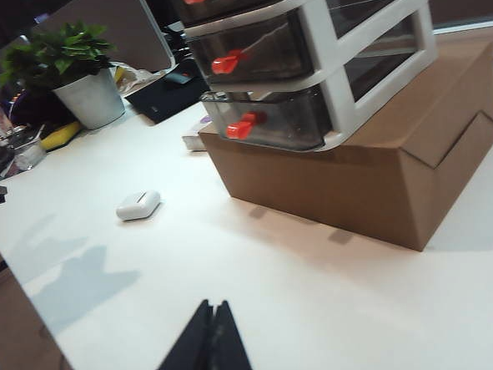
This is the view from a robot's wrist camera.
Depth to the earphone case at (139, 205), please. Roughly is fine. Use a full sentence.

The earphone case sits 49 centimetres from the camera.

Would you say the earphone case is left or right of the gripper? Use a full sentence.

Relative to my fingers, the earphone case is on my left.

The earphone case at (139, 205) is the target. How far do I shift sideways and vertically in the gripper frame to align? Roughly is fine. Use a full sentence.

The alignment correction needed for the earphone case at (139, 205) in gripper coordinates is 14 centimetres left and 22 centimetres down.

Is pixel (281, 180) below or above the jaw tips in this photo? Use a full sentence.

Pixel (281, 180) appears above the jaw tips in the photo.

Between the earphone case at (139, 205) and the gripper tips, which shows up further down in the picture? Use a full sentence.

The gripper tips are further down in the picture.

